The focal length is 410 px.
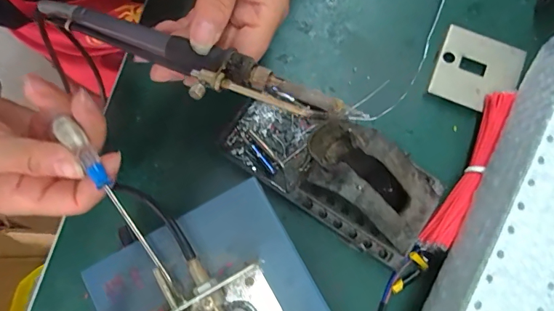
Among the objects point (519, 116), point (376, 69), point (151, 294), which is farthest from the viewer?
point (376, 69)

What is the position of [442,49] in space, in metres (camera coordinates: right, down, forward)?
(0.134, -0.086, 0.336)

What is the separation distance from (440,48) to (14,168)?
314 mm

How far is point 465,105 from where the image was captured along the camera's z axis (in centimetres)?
32.6

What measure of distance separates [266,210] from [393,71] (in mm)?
170

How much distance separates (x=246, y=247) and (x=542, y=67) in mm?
242

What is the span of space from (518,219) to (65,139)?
0.882 ft

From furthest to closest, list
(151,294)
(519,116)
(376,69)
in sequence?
(376,69)
(519,116)
(151,294)

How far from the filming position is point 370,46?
1.123ft

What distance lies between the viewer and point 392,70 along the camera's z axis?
0.335 metres

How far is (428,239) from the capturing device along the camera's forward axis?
0.923ft

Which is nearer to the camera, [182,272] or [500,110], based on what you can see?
[182,272]

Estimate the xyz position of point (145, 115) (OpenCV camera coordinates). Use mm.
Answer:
(-104, -32, 327)

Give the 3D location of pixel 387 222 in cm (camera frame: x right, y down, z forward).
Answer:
(7.2, 4.4, 27.0)

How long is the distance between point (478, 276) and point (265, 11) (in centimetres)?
19.7

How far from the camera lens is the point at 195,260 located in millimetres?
219

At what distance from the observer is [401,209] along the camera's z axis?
0.274 meters

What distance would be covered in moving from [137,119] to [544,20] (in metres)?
0.349

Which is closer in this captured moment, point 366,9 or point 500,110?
point 500,110

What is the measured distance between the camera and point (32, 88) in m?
0.235

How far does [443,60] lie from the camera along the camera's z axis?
1.097 ft

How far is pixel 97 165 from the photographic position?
24.0cm
